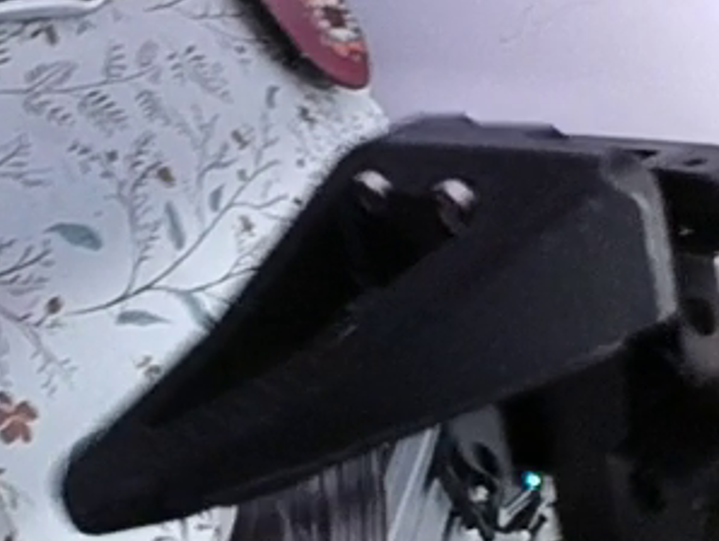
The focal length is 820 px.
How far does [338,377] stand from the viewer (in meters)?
0.09

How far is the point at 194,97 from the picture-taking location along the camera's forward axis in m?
0.41

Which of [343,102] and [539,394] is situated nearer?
[539,394]

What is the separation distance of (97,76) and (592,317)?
299 millimetres

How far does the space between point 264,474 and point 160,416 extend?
20 mm

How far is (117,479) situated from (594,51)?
639 millimetres

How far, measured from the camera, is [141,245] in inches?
12.65

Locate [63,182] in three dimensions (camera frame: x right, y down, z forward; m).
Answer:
(-0.110, -0.035, 0.295)

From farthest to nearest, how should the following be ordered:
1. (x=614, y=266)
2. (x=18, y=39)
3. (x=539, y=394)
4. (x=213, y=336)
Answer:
(x=18, y=39)
(x=539, y=394)
(x=213, y=336)
(x=614, y=266)

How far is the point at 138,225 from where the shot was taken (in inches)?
12.80

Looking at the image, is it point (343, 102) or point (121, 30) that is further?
point (343, 102)

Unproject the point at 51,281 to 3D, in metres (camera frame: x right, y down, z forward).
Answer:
(-0.105, 0.003, 0.269)

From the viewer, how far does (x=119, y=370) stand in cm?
28.1

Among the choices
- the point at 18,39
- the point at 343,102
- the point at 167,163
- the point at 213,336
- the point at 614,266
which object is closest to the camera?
the point at 614,266

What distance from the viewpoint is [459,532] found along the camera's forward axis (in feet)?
1.52

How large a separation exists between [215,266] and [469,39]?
1.323ft

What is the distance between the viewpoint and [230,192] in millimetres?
397

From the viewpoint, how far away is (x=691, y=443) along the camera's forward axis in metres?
0.12

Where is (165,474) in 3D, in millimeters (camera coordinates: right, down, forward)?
(-23, 24, 92)

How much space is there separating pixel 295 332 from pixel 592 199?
52mm

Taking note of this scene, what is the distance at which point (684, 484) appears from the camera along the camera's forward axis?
4.39 inches

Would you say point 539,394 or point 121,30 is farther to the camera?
point 121,30

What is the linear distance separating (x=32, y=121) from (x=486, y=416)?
0.729 ft
